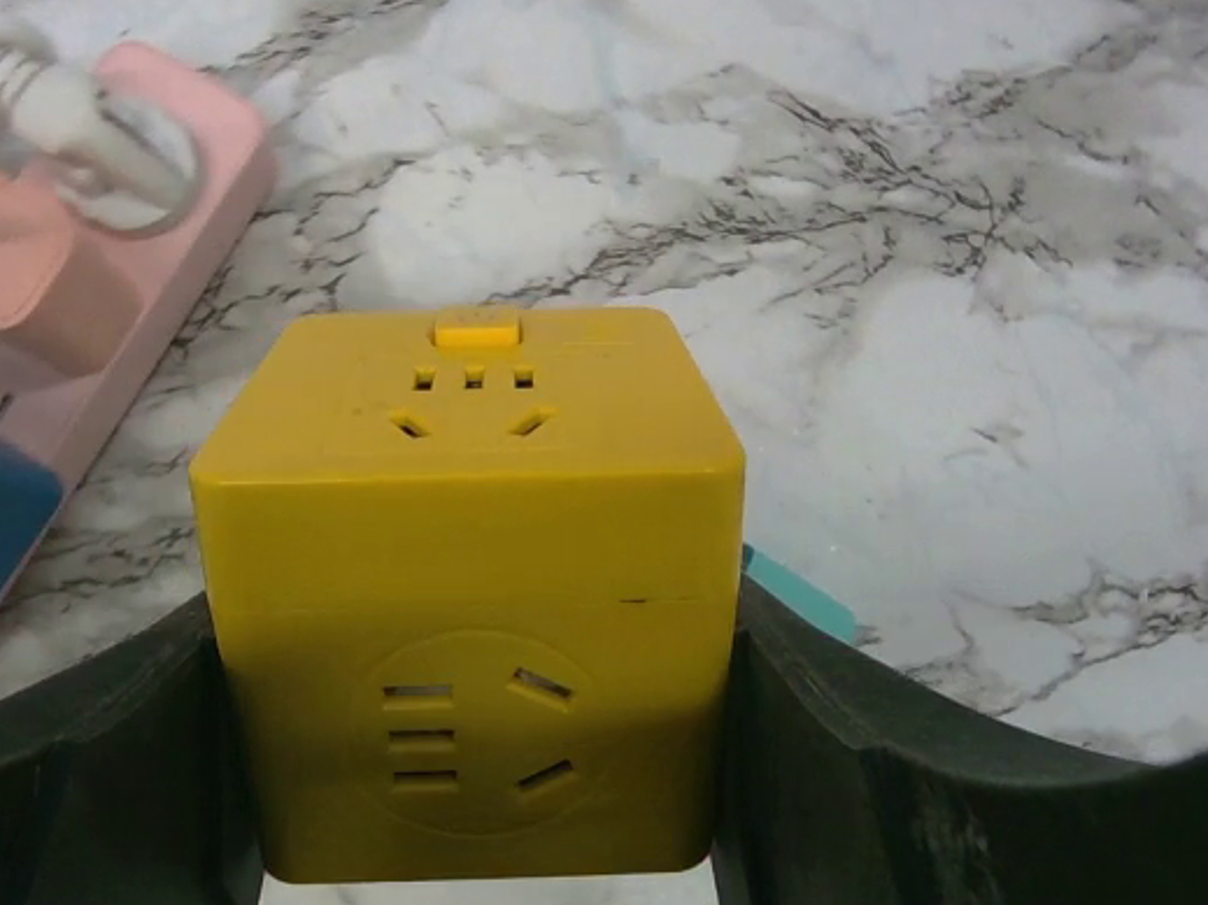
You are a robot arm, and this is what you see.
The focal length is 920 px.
<question>the socket at <469, 512>, width</question>
<answer>around 5.6 cm</answer>
